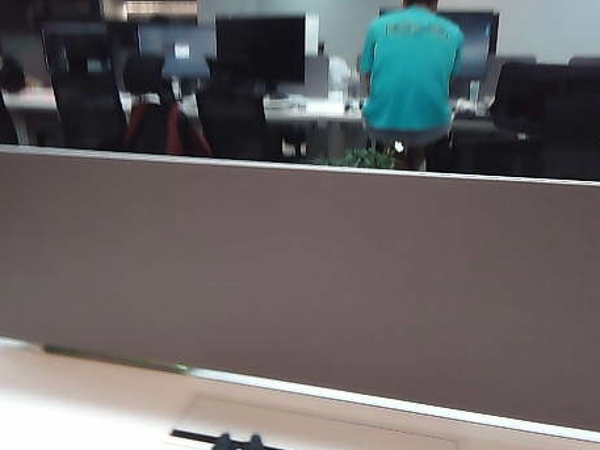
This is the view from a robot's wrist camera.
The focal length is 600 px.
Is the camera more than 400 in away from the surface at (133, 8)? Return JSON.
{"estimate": false}

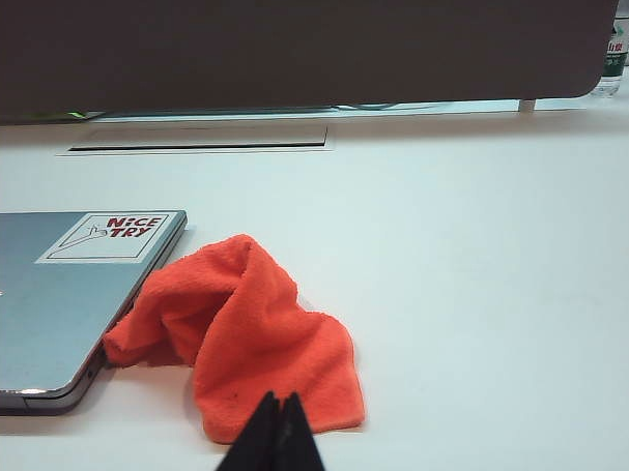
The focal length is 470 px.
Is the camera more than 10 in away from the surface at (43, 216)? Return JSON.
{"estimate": true}

